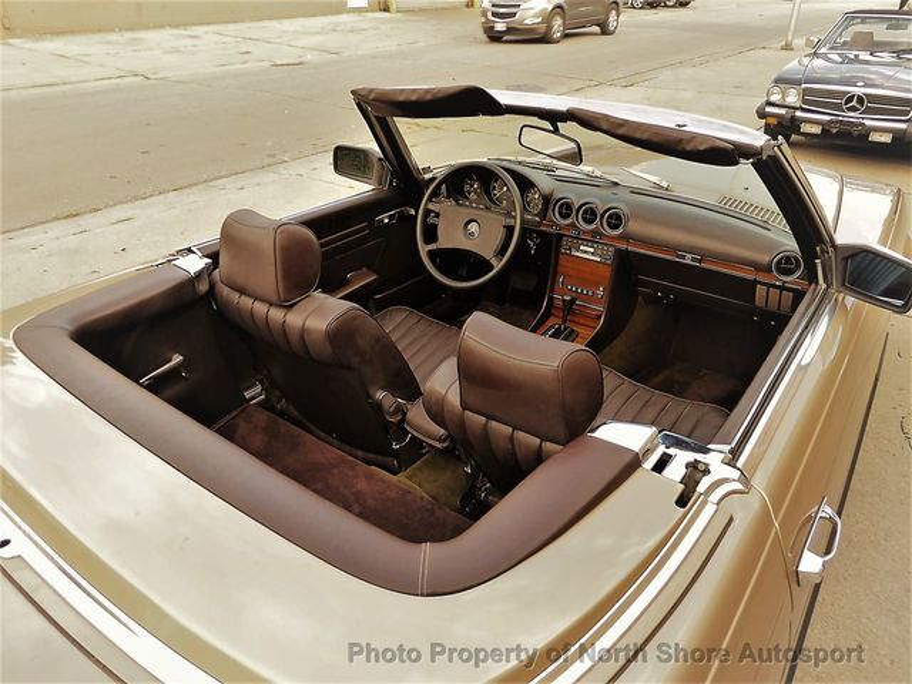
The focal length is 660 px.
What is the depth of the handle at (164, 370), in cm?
166.5
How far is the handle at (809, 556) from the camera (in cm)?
113.2
